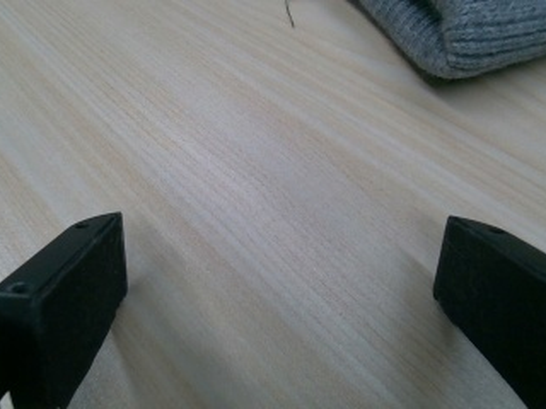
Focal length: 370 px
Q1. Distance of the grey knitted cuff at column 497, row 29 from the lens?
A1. 5.0 in or so.

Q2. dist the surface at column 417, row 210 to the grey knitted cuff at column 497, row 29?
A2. About 2.6 in.

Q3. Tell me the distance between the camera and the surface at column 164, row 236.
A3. 4.2 in, roughly.

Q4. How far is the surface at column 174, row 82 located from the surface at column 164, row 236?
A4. roughly 2.4 in

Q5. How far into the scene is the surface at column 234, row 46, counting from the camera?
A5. About 5.8 in from the camera.

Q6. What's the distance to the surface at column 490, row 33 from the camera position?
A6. Its depth is about 5.0 in.

